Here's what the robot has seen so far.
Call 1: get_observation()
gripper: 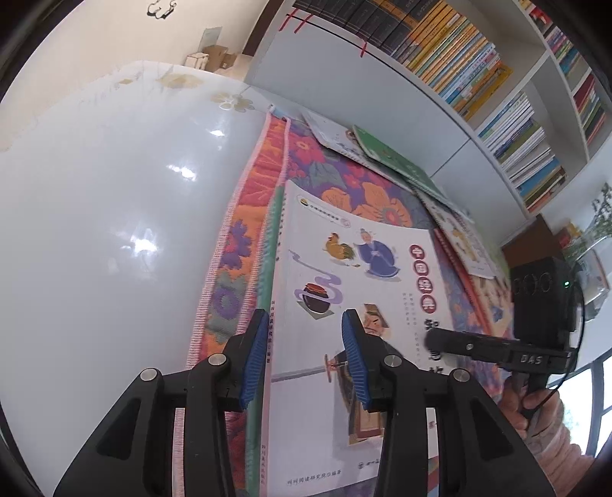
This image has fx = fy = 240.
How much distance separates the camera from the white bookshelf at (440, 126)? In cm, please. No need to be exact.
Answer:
As far as I can tell, the white bookshelf at (440, 126) is 41 cm from the camera.
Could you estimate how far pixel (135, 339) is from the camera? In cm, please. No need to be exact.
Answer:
From the lens, pixel (135, 339) is about 11 cm away.
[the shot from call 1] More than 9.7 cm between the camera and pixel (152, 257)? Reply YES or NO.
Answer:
YES
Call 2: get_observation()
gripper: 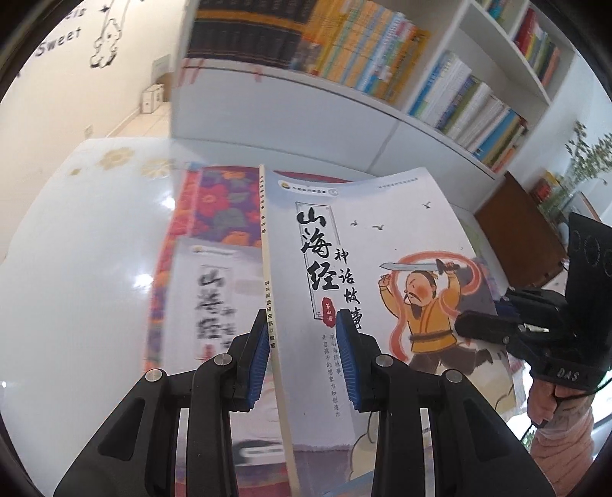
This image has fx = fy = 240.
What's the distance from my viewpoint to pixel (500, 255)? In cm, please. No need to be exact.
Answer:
Seen from the camera, pixel (500, 255) lies at a depth of 60 cm.
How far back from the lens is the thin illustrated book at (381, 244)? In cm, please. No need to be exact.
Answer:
The distance from the camera to the thin illustrated book at (381, 244) comes out to 16 cm.
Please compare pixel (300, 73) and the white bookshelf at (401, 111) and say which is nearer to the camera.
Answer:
Between the white bookshelf at (401, 111) and pixel (300, 73), the nearer to the camera turns out to be pixel (300, 73).
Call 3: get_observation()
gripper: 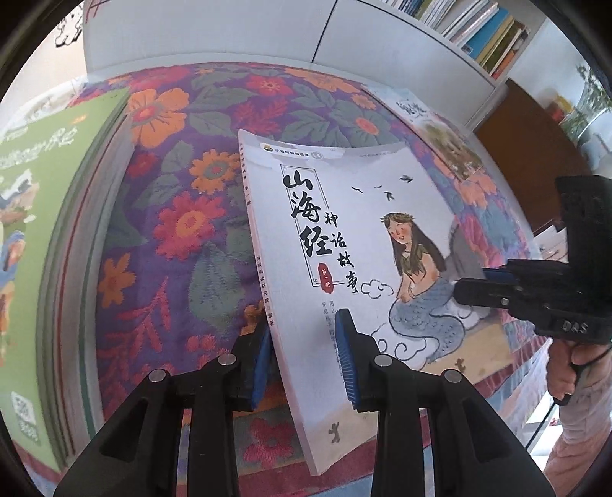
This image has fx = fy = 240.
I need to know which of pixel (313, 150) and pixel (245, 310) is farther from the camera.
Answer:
Out of pixel (313, 150) and pixel (245, 310), the one further from the camera is pixel (313, 150).
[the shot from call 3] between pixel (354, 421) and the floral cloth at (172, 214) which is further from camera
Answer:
Of the two, pixel (354, 421) and the floral cloth at (172, 214), the farther is the floral cloth at (172, 214).
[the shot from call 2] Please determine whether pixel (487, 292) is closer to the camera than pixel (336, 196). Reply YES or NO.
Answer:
YES
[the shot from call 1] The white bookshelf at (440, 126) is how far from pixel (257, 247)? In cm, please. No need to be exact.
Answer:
As the crow flies, pixel (257, 247) to the white bookshelf at (440, 126) is 51 cm.
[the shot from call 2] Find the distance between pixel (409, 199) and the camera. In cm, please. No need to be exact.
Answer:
As far as I can tell, pixel (409, 199) is 19 cm from the camera.
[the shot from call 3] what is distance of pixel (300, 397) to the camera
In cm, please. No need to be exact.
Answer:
The camera depth at pixel (300, 397) is 10 cm.
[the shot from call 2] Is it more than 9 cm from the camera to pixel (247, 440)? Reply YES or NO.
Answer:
YES
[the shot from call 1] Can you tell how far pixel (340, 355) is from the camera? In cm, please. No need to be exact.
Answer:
The picture puts pixel (340, 355) at a depth of 14 cm.
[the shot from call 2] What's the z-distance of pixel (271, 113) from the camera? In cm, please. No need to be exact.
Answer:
Looking through the camera, pixel (271, 113) is about 42 cm away.
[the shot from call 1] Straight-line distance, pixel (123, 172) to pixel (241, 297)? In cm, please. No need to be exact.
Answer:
Between pixel (123, 172) and pixel (241, 297), the distance is 16 cm.
